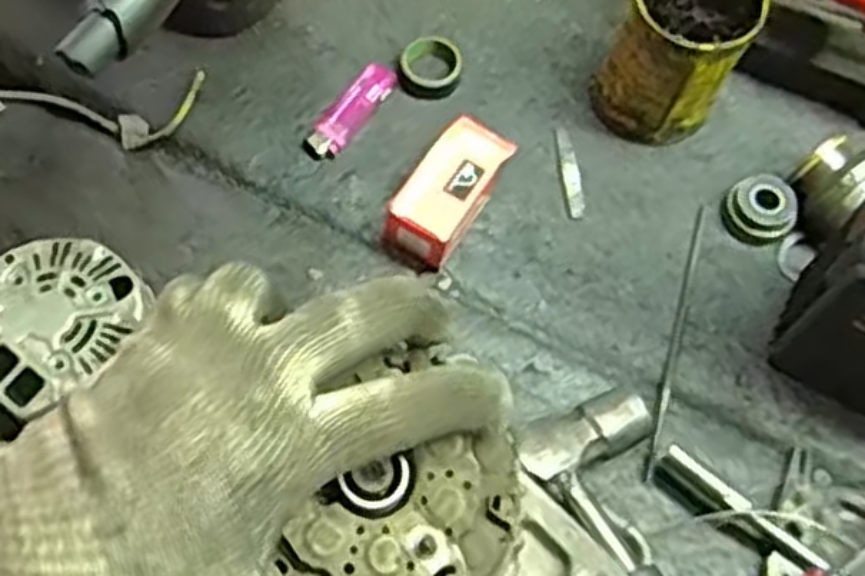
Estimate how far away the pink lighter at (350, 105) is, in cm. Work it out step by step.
Edge pixels: (388, 67), (311, 156)
Physical size ≈ 7.8 cm
Apparent size = √((388 − 311)² + (156 − 67)²) = 118 px
Focal length ≈ 1000 px
Depth = focal length × physical size ÷ apparent size = 1000 × 7.8 ÷ 118 = 66.1 cm
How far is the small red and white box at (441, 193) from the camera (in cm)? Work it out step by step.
Edge pixels: (487, 127), (401, 256)
Physical size ≈ 9.5 cm
Apparent size = √((487 − 401)² + (256 − 127)²) = 155 px
Depth = focal length × physical size ÷ apparent size = 1000 × 9.5 ÷ 155 = 61.3 cm
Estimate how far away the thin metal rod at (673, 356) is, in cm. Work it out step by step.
Edge pixels: (701, 204), (646, 481)
Physical size ≈ 16.7 cm
Apparent size = √((701 − 646)² + (481 − 204)²) = 282 px
Depth = focal length × physical size ÷ apparent size = 1000 × 16.7 ÷ 282 = 59.2 cm
